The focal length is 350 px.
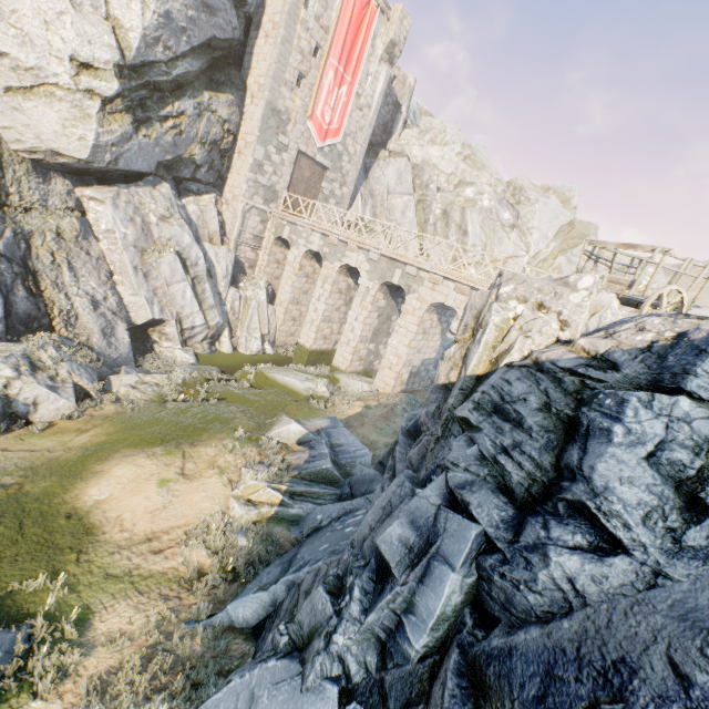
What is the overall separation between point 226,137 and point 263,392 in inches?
605

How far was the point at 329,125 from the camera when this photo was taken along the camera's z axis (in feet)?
76.2

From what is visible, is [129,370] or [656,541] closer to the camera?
[656,541]

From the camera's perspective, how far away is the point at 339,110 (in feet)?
76.2

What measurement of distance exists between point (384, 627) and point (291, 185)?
24473 mm

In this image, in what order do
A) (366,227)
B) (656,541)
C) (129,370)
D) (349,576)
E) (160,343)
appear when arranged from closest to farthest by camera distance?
(656,541) < (349,576) < (129,370) < (160,343) < (366,227)

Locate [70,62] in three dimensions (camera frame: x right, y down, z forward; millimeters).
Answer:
(-10621, -10911, 13250)

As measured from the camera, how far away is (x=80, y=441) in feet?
33.6

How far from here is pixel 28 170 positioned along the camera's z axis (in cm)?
1390

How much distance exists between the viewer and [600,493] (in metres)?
3.38

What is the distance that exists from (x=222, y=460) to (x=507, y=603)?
339 inches

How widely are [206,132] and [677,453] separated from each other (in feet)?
75.9

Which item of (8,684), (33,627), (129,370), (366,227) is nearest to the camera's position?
(8,684)

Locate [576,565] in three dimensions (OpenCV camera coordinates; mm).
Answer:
(1993, 1894, 3182)

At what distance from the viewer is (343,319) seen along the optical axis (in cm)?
2273

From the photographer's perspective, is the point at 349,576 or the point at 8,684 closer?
the point at 349,576

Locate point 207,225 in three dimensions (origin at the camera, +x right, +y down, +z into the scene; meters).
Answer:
(-8.56, -7.53, 20.67)

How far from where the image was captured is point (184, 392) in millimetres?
13953

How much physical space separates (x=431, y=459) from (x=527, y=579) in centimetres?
287

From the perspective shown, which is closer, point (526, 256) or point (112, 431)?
point (112, 431)

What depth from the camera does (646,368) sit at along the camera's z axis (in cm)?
423

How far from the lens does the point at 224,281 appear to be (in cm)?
2058

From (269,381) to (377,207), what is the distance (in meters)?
20.8
